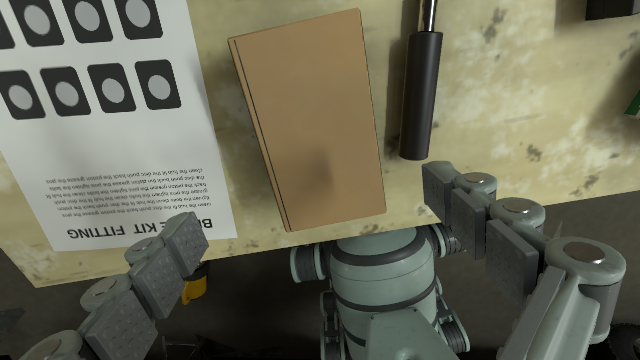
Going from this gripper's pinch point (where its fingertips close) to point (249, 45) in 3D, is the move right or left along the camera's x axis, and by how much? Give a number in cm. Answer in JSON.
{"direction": "left", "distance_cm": 4.0}

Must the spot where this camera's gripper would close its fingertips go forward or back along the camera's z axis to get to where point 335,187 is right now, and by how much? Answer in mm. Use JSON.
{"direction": "forward", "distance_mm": 76}

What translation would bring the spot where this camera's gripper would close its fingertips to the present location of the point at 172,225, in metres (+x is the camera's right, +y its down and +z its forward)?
(-0.064, 0.008, -0.014)

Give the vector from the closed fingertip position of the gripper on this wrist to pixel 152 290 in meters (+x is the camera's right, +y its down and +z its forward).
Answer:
(-0.058, 0.028, -0.042)

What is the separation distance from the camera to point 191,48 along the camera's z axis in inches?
9.83

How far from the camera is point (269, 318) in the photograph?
5.067ft

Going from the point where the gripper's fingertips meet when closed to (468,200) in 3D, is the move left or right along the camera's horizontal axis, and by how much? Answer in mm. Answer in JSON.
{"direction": "right", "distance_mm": 59}

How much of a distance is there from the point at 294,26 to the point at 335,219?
143mm

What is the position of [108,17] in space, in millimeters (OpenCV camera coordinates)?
(-175, -134, 237)

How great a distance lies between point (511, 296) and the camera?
86 millimetres

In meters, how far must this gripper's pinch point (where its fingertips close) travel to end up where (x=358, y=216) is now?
0.096

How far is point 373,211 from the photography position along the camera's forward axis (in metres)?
0.235

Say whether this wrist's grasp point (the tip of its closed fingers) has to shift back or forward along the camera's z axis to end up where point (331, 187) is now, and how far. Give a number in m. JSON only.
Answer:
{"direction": "forward", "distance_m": 0.076}

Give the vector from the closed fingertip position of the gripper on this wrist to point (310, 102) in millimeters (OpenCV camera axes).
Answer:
(-2, -67, 49)

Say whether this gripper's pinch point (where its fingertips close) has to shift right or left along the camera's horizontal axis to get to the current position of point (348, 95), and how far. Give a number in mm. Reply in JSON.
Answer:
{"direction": "right", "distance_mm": 25}

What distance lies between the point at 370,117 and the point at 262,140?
0.079 meters

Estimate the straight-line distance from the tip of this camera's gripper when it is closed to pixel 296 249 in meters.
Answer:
0.640

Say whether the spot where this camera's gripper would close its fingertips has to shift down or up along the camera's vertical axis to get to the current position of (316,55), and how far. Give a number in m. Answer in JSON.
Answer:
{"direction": "up", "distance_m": 0.095}

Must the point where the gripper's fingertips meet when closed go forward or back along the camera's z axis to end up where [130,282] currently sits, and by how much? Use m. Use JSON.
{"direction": "back", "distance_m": 0.045}
